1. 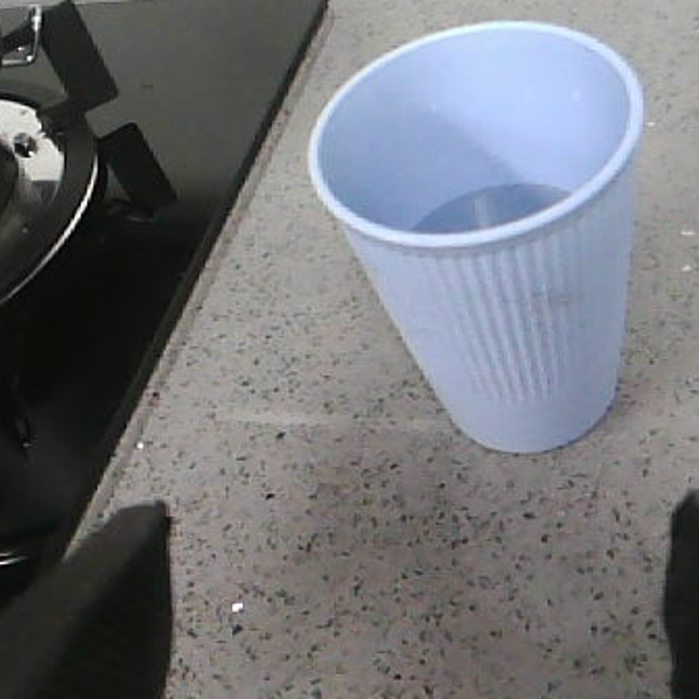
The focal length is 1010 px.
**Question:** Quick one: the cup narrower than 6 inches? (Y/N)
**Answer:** Y.

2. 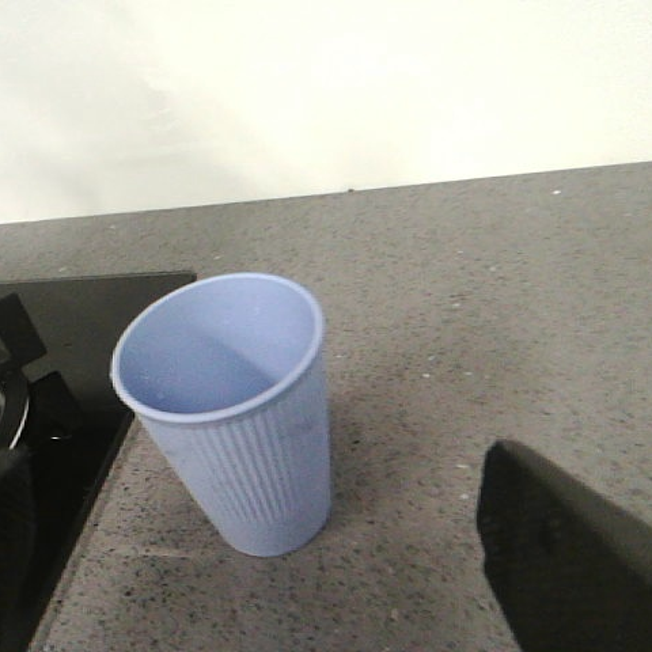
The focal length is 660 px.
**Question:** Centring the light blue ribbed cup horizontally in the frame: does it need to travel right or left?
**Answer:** right

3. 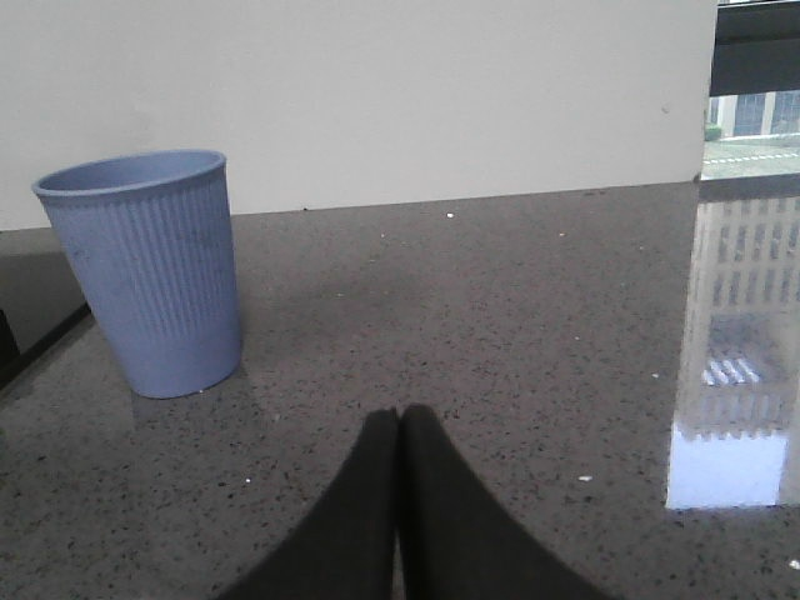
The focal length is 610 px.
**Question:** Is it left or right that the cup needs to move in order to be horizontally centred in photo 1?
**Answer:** left

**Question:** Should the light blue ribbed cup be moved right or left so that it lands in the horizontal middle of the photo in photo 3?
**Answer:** right

